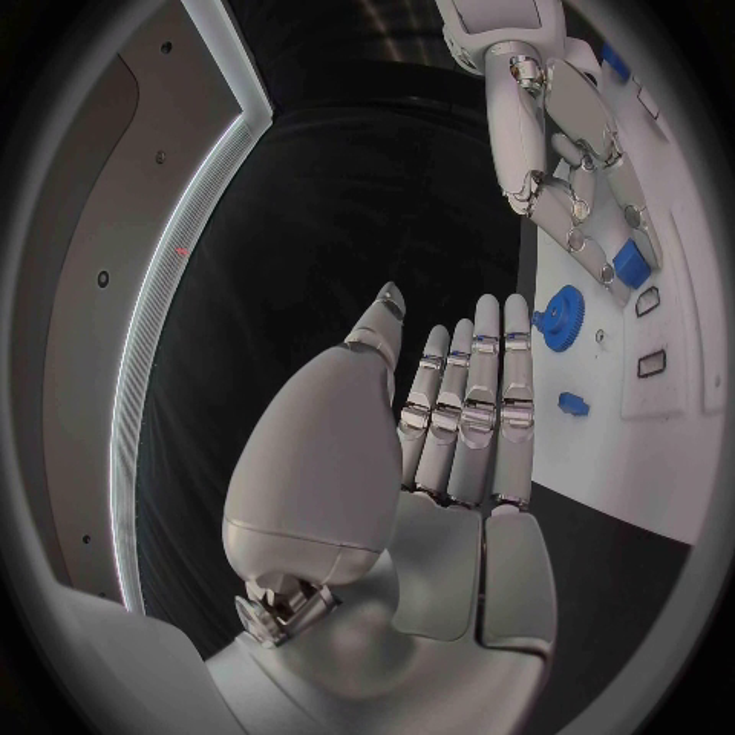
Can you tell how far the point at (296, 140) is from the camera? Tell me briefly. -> Depth: 33.4 inches.
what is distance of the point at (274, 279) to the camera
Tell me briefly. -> Depth: 29.3 inches.
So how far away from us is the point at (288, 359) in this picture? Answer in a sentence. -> Its depth is about 27.3 inches.
